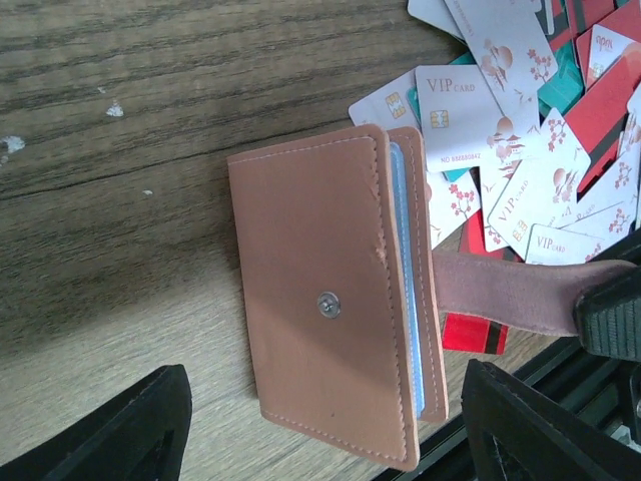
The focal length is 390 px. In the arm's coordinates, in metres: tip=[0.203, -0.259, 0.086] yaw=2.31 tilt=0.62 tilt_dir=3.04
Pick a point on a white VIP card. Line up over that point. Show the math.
White VIP card: at (468, 132)
Going straight down, the gripper lands at: (243, 324)
Offset right in the image ≈ 0.125 m
Offset up in the image ≈ 0.090 m
Image right, in the arm's axes = (cos(yaw), sin(yaw)) = (cos(2.31), sin(2.31)) = (-0.674, 0.739)
Image up, in the arm's axes = (-sin(yaw), cos(yaw)) = (-0.739, -0.674)
Move = offset right × image right + offset up × image up = 0.125 × (-0.674, 0.739) + 0.090 × (-0.739, -0.674) = (-0.151, 0.032) m
Target = tip + move = (0.203, -0.259) + (-0.151, 0.032) = (0.052, -0.227) m
Distance to move = √((-0.151)² + 0.032²) = 0.154 m
Lined up before moving (within 0.02 m)? 0.154 ≥ 0.02, so no
